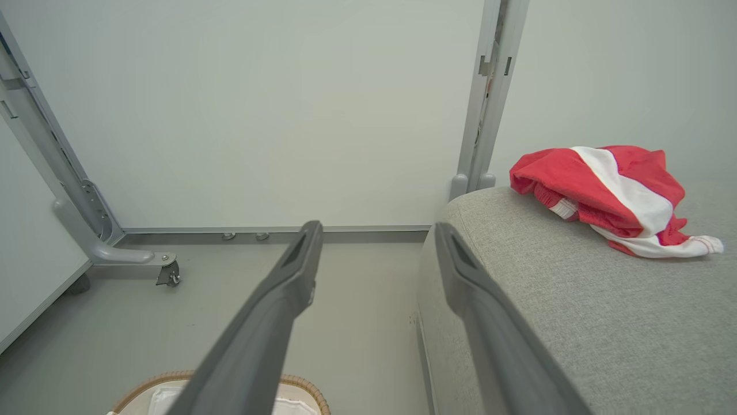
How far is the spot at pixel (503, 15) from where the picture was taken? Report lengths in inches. 20.7 in
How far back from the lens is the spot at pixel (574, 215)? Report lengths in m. 0.317 m
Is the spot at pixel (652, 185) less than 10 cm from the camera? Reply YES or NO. NO
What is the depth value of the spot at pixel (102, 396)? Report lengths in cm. 46.3 cm
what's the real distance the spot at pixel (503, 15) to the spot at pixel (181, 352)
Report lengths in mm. 898 mm
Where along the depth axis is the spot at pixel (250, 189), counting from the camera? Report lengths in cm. 70.0 cm
